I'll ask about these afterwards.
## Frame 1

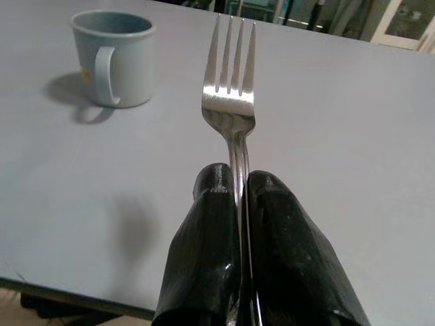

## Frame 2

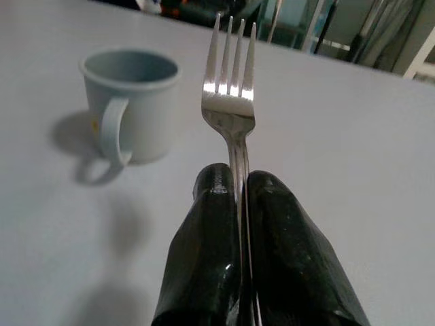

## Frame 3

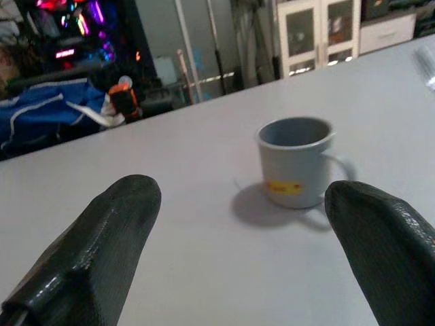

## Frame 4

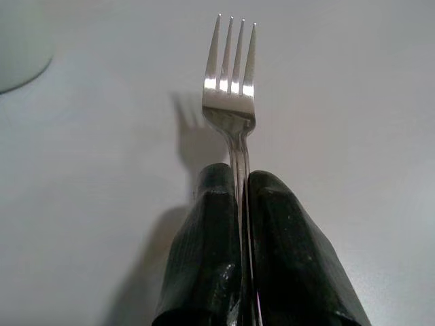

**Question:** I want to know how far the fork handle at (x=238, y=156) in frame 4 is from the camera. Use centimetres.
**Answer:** 10.6 cm

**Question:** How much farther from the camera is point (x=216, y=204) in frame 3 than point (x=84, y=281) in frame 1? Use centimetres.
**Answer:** 17.8 cm

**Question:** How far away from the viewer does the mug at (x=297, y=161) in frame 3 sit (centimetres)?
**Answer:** 25.6 cm

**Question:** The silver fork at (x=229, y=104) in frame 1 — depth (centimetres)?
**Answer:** 13.1 cm

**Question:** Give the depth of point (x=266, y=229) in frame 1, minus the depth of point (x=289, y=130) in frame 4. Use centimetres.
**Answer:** -8.0 cm

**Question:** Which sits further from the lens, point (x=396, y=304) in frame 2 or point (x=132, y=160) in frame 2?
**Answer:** point (x=132, y=160) in frame 2

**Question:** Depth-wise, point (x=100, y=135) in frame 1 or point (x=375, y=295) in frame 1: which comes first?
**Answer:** point (x=375, y=295) in frame 1

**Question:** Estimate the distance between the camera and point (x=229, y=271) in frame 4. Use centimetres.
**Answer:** 5.7 cm

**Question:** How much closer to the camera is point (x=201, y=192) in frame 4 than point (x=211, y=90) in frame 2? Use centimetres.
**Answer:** 5.7 cm

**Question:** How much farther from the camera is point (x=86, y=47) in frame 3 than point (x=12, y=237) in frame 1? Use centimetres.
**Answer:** 90.5 cm

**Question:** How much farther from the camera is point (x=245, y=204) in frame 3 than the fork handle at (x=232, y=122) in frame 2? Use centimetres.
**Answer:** 20.1 cm

